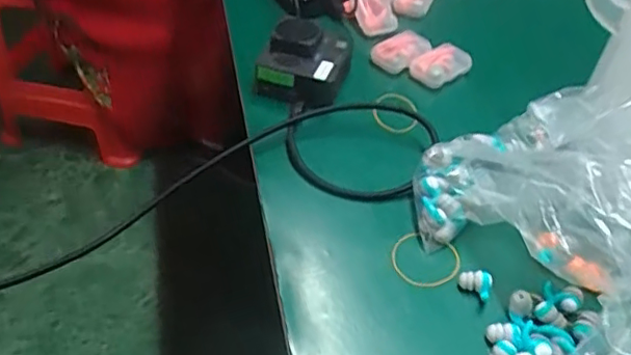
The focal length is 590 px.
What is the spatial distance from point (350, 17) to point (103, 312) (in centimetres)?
85.4

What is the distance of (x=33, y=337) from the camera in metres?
1.113

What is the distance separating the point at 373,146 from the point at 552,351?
0.747 feet

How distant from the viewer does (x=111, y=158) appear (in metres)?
1.471

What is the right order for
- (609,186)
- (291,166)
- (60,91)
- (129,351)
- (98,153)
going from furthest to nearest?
(98,153), (60,91), (129,351), (291,166), (609,186)

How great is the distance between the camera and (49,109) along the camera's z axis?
140.2 cm

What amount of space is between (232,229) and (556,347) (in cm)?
100.5

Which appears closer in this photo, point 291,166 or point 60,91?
point 291,166

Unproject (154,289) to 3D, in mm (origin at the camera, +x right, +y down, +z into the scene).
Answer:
(-335, 233, 1199)

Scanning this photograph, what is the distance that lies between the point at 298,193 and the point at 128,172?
106.1cm

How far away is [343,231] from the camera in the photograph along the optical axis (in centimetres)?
42.0

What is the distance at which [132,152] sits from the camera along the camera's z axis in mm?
1492

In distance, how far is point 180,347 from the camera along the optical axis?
112.5 centimetres

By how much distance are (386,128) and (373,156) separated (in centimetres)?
2.7

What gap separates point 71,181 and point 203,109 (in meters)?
0.389

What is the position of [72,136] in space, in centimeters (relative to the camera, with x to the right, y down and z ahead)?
(-62.2, -10.5, 147.3)

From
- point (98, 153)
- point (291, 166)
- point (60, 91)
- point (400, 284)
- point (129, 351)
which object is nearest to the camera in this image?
point (400, 284)

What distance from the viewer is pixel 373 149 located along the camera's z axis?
519 mm

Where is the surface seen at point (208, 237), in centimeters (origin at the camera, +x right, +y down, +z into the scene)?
(-24.0, 13.4, 130.4)

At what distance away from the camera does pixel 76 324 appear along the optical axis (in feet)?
3.673

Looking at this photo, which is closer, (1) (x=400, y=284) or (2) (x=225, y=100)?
(1) (x=400, y=284)

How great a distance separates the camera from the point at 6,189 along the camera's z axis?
1.418 meters

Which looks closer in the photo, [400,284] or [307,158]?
[400,284]
